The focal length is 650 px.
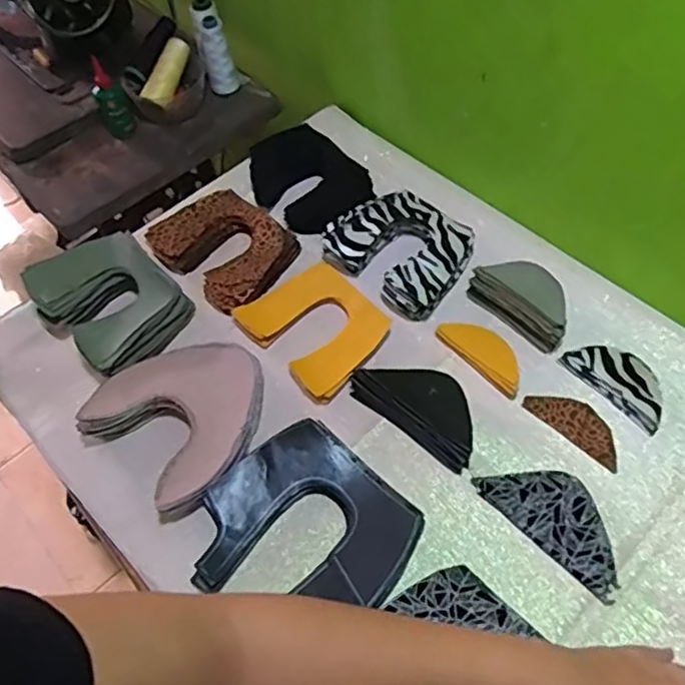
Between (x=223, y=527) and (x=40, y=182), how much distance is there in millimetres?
645

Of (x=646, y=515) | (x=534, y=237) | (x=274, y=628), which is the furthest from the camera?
(x=534, y=237)

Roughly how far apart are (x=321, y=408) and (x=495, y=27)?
44.5 centimetres

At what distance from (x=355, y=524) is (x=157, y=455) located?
246 millimetres

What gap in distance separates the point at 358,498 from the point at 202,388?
0.198m

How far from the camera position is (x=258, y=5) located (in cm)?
102.3

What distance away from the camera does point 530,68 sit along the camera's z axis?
2.224 feet

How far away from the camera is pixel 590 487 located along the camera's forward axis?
0.633m

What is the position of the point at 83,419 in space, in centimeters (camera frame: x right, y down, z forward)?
(-26.7, 7.9, 66.5)

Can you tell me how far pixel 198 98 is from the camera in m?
1.008

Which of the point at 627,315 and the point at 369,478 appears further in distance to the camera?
the point at 627,315

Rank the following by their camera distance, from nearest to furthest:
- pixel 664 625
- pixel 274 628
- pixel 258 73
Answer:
pixel 274 628 → pixel 664 625 → pixel 258 73

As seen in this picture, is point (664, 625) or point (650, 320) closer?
point (664, 625)

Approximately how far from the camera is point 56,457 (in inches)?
27.98

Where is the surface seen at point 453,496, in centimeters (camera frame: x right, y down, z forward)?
(10.8, 15.0, 63.1)

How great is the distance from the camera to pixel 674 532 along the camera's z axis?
604mm

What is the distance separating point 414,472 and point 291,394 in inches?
6.27

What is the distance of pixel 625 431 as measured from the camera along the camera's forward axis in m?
0.657

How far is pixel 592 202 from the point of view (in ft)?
2.392

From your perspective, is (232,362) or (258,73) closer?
(232,362)

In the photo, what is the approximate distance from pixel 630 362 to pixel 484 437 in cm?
18.0

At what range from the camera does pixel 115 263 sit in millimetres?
762

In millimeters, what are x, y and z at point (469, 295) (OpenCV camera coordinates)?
(150, -55, 766)
